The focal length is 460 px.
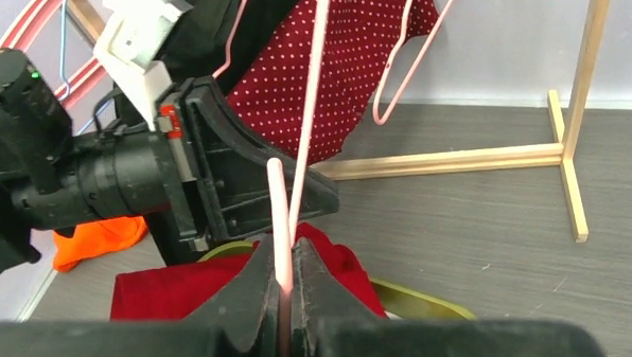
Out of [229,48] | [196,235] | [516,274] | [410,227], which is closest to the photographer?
[196,235]

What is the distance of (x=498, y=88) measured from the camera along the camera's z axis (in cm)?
81.6

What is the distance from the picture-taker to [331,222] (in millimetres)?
771

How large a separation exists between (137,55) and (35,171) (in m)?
0.093

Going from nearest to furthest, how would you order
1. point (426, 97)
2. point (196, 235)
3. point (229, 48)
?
point (196, 235), point (229, 48), point (426, 97)

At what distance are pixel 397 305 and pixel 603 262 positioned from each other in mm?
312

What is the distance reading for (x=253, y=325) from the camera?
7.5cm

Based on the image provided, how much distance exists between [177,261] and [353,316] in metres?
0.535

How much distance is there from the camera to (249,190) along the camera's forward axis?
0.988 feet

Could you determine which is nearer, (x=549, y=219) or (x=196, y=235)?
(x=196, y=235)

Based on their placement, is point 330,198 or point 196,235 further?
point 330,198

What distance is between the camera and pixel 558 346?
34 mm

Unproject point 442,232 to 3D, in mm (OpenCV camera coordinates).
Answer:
(192, 82, 704)

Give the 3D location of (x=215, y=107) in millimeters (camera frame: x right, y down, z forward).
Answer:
(-61, -43, 278)

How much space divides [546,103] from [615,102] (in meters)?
0.099

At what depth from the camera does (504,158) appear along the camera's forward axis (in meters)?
0.722

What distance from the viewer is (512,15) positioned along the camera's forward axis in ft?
2.300

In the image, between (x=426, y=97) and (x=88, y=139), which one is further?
(x=426, y=97)

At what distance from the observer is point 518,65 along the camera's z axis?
30.23 inches

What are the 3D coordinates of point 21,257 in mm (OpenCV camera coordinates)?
(-191, 52, 286)

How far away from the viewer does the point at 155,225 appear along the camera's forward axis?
1.792 feet

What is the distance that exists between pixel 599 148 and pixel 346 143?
1.328 feet

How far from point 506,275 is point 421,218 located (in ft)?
0.489
